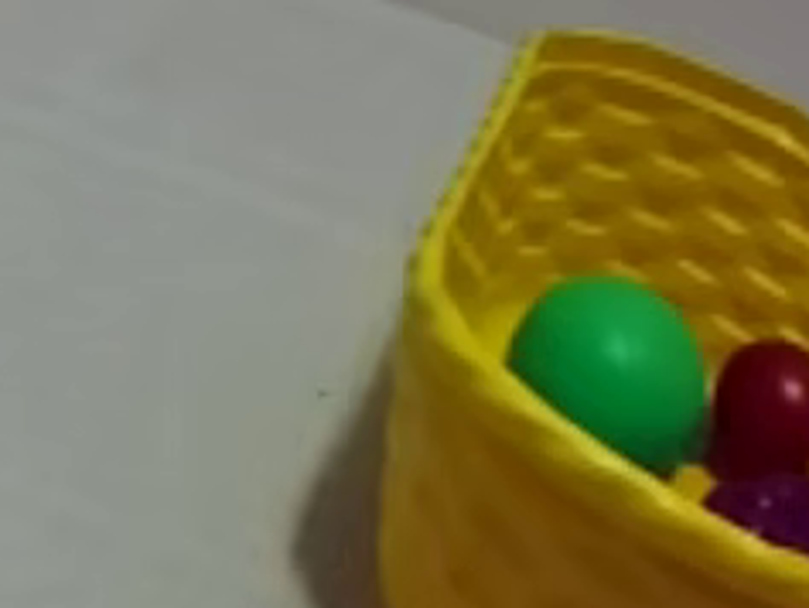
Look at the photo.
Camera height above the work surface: 26.7 cm.
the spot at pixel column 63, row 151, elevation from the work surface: 0.0 cm.
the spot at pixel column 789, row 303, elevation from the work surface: 4.5 cm.
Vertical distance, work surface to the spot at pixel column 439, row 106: 0.0 cm.
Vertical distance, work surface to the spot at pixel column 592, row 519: 9.0 cm.
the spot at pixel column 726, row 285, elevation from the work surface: 3.9 cm.
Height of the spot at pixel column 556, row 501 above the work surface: 8.9 cm.
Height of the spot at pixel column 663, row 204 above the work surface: 5.7 cm.
